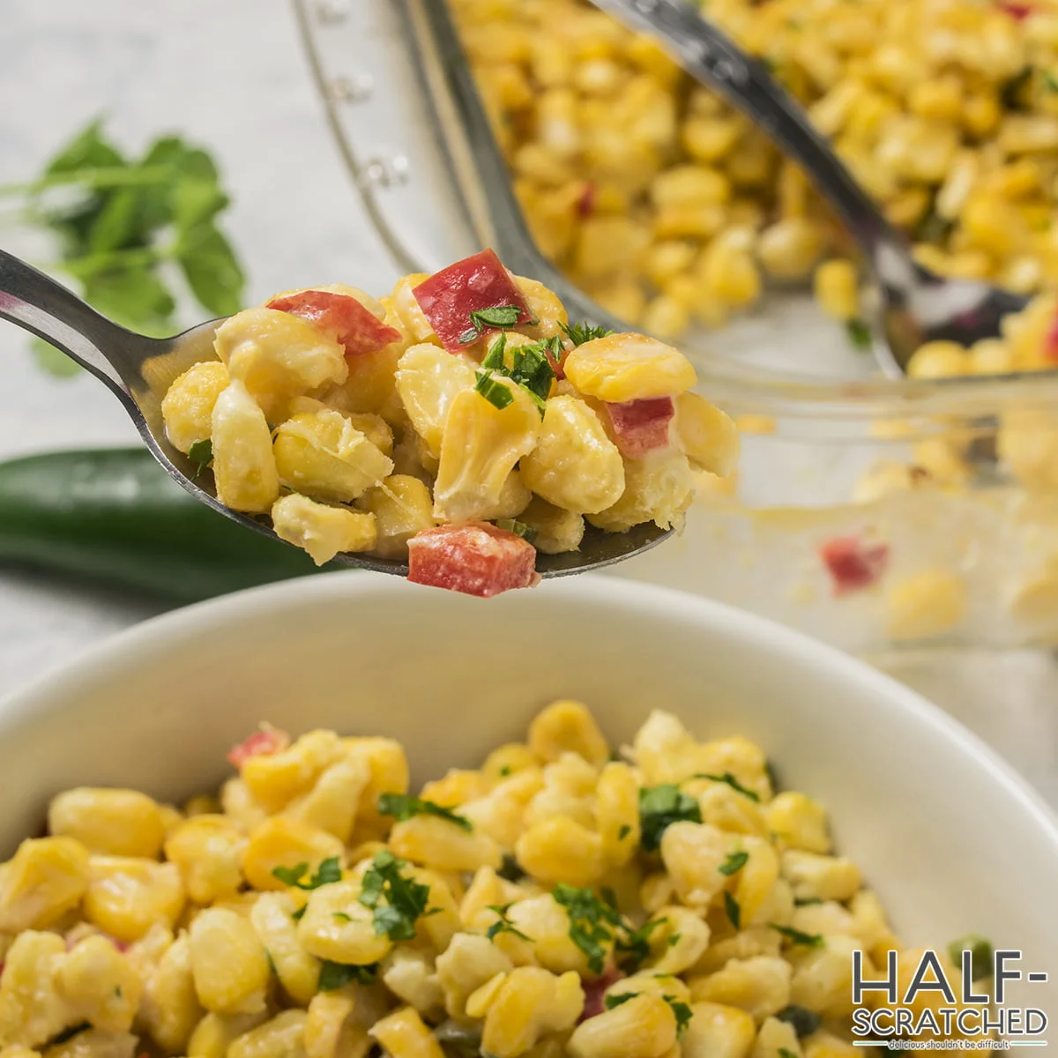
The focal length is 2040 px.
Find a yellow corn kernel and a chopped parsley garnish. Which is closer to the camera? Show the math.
Yellow corn kernel: pixel (482, 450), depth ≈ 15.8 cm
Chopped parsley garnish: pixel (418, 808), depth ≈ 19.4 cm
Comparison: 15.8 < 19.4
Answer: yellow corn kernel
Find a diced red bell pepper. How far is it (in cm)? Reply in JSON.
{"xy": [339, 319], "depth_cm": 16.3}
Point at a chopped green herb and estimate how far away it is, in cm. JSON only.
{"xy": [395, 896], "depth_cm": 18.3}
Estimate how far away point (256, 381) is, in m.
0.163
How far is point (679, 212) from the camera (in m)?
0.286
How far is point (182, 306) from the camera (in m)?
0.286
